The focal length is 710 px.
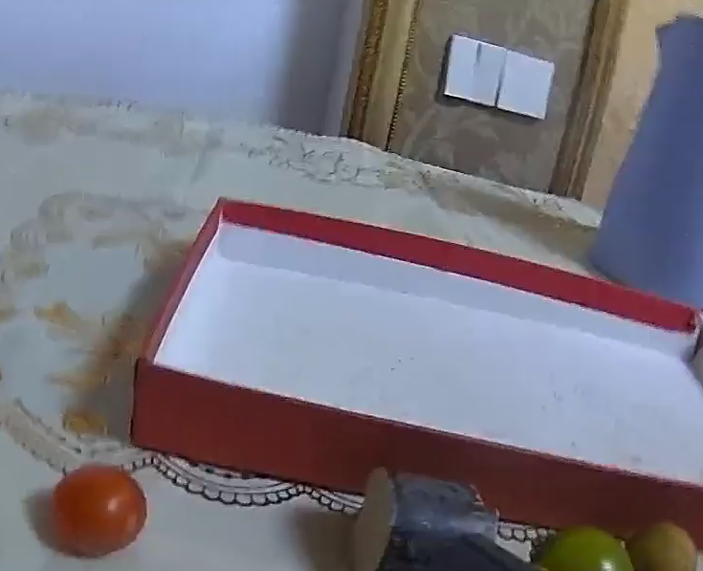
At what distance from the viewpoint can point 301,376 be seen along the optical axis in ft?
0.988

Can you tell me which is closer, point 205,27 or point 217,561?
point 217,561

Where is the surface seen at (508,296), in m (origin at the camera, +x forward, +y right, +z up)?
(0.413, 0.092, -0.005)

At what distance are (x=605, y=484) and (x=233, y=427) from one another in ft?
0.428

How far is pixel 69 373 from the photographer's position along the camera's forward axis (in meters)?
0.255

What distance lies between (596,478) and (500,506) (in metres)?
0.035

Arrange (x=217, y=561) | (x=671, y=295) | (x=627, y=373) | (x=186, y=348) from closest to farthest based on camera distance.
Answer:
(x=217, y=561) < (x=186, y=348) < (x=627, y=373) < (x=671, y=295)

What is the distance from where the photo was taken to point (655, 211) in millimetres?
526

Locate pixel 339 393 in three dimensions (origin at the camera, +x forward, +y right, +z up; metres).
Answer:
(0.295, -0.005, -0.045)

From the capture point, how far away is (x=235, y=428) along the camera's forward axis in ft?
0.737

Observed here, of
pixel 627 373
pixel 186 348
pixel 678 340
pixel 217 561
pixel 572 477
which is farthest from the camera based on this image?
pixel 678 340

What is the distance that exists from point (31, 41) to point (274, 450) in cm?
89.4

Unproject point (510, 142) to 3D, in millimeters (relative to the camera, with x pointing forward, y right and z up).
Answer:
(1063, 246, 220)

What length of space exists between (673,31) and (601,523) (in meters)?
0.443

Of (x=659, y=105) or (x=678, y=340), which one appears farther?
(x=659, y=105)

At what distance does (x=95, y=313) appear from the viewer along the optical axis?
12.02 inches

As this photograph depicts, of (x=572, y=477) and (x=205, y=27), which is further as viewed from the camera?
(x=205, y=27)

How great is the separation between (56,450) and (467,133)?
914 mm

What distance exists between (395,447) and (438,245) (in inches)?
7.76

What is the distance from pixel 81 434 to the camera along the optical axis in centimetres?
22.5

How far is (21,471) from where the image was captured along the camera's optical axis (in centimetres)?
20.0

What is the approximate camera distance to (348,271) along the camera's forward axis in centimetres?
40.2

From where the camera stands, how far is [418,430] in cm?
22.3
